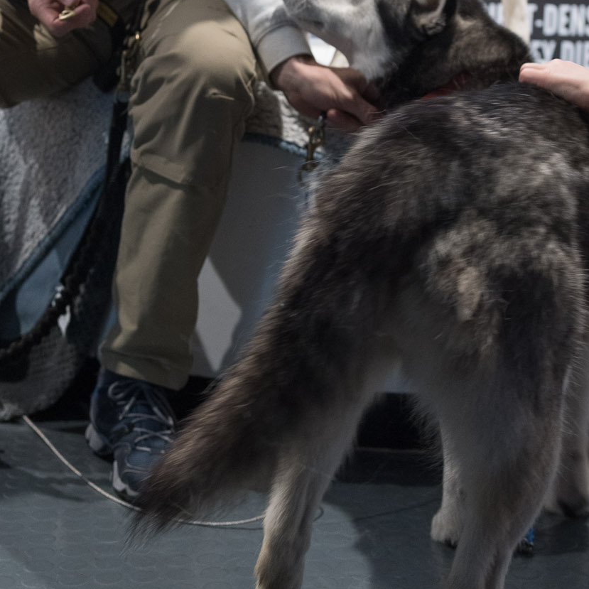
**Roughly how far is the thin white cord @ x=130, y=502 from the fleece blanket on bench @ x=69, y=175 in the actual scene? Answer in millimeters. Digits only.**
478

